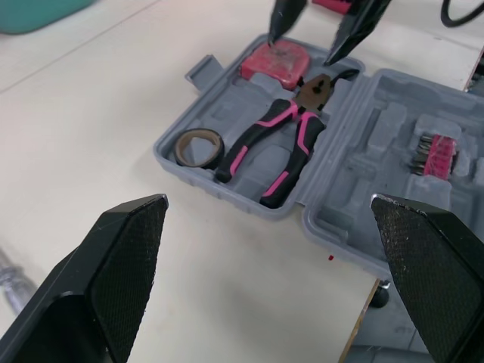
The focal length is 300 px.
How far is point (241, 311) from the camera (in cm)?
18.7
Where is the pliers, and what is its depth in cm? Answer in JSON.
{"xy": [313, 94], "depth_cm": 28.1}
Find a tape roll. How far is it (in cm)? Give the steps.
Position in the image: (206, 134)
Edges: (174, 148), (224, 148)
Size in pixels = 224 - 174 = 50 px
Actual size ≈ 4.1 cm
Depth = focal length × actual size / size in pixels = 300 × 4.1 / 50 = 24.6 cm
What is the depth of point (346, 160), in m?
0.244
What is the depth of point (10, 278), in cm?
19.8
